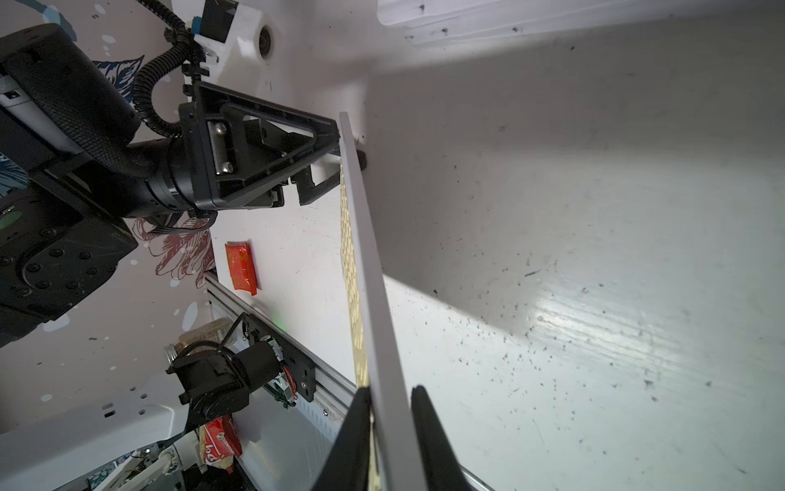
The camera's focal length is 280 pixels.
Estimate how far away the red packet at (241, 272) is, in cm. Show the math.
Actual size ~ 8.1 cm
Endpoints: (236, 242), (245, 290)
Size in the image = sqrt((245 - 236)**2 + (290 - 242)**2) = 49 px
Distance = focal length * actual size / size in the image = 280 * 8.1 / 49 = 46.3 cm
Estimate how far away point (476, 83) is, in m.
0.194
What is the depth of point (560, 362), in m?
0.204
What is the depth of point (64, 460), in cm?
25.3
